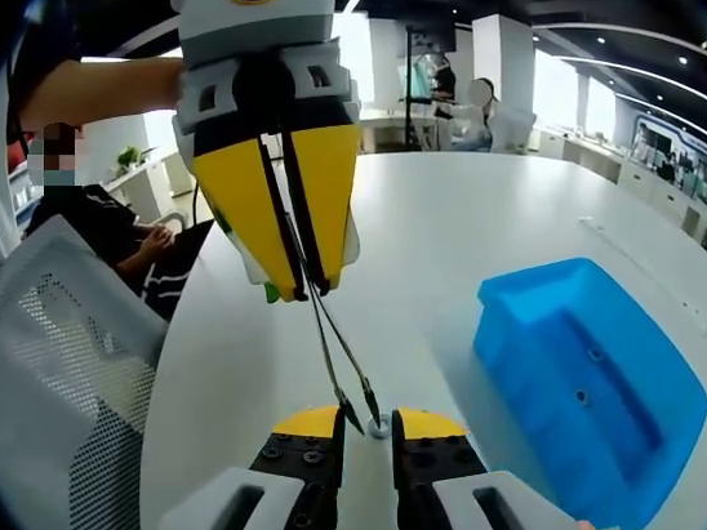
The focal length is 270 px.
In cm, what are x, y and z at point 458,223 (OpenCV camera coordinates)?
(13.1, -5.3, 32.3)

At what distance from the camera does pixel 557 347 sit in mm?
153

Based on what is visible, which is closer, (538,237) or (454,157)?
(538,237)

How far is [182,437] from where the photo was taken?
12.2 cm

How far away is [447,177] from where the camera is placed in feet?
1.608

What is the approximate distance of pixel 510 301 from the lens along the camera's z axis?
153mm

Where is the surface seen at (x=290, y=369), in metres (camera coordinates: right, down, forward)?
(-0.042, 0.068, 0.168)

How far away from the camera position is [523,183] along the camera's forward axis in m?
0.472

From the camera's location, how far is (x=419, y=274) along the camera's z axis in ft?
0.794

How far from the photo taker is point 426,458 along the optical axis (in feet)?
0.214

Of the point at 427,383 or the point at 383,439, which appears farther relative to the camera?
the point at 427,383

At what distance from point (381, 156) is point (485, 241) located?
45.8 cm

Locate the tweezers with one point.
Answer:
(352, 360)

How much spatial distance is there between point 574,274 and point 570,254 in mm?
130

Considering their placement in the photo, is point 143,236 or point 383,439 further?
point 143,236

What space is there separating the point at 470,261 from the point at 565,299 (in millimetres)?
104

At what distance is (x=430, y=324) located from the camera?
19.1 centimetres

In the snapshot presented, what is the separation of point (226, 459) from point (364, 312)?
0.144m
